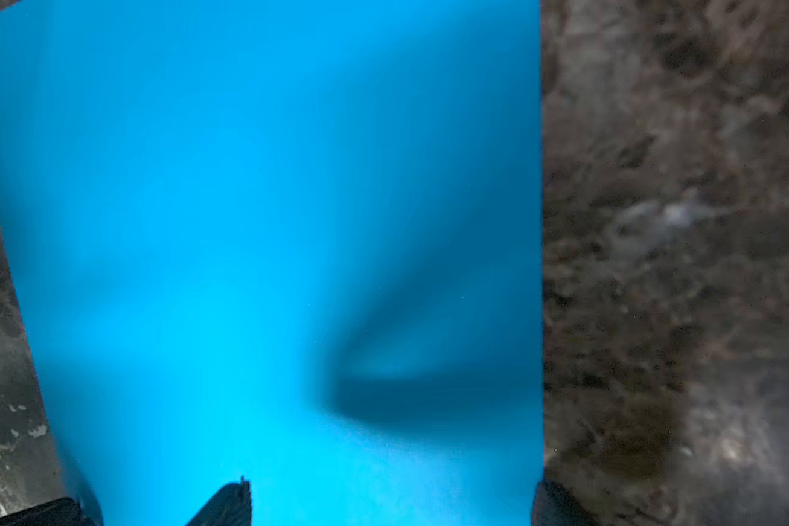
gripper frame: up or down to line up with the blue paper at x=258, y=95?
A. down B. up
B
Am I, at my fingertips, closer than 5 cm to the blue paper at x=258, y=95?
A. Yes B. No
B
